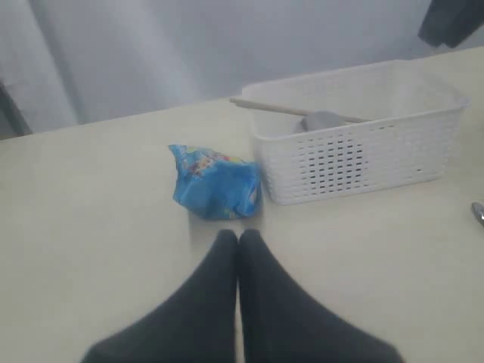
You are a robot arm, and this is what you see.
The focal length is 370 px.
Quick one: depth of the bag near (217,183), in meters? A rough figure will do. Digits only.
0.37
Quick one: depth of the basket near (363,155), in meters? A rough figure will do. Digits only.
0.39
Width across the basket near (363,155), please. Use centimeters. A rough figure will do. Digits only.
21
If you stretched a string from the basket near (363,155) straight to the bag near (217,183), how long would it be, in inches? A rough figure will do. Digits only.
6
